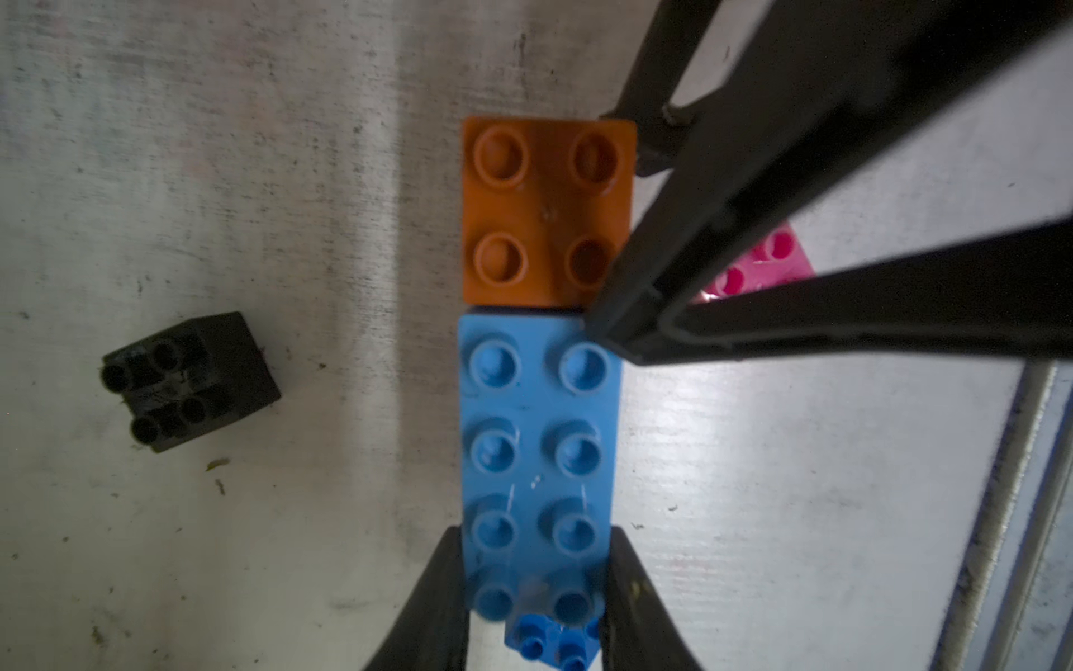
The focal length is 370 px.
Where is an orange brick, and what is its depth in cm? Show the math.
Pixel: (545, 173)
Edge pixels: (462, 212), (629, 214)
Apparent span = sqrt((629 - 462)**2 + (214 - 212)**2) = 167 px
Actual span ~ 3.3 cm
Depth = focal length * actual span / apparent span = 370 * 3.3 / 167 = 7.3 cm
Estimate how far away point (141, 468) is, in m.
0.137
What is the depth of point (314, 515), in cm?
14.0
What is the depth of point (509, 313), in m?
0.078
